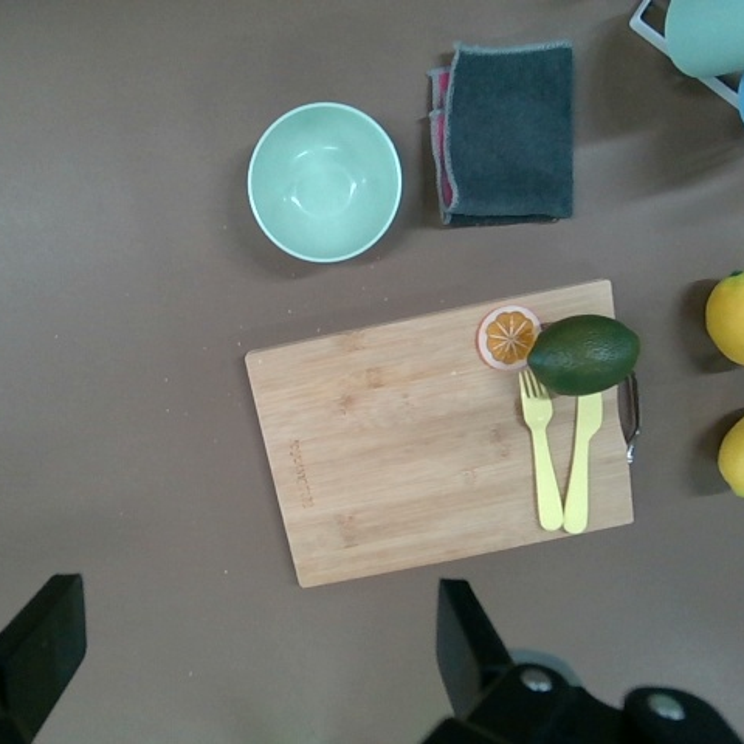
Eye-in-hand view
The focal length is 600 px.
(1) What's the actual width across the green bowl at x=324, y=174? Use cm. No need to be exact.
Solution: 12 cm
(2) What's the distance from my viewpoint to the green bowl at x=324, y=174? Use cm. No need to be exact.
Solution: 50 cm
(3) Next, the distance between the green bowl at x=324, y=174 and the wooden cutting board at x=397, y=437. Use cm. No need to be exact.
Solution: 24 cm
